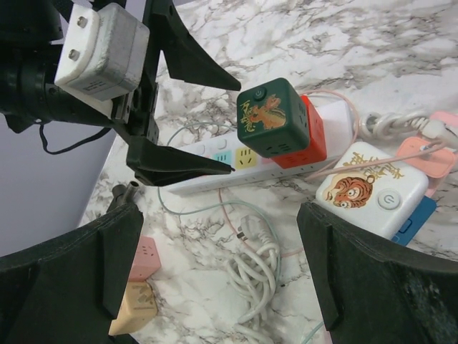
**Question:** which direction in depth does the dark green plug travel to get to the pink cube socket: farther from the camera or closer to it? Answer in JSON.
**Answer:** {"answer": "farther"}

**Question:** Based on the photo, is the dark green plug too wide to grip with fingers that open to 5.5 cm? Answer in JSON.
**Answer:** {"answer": true}

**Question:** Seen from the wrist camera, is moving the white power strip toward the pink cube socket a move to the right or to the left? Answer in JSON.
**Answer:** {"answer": "left"}

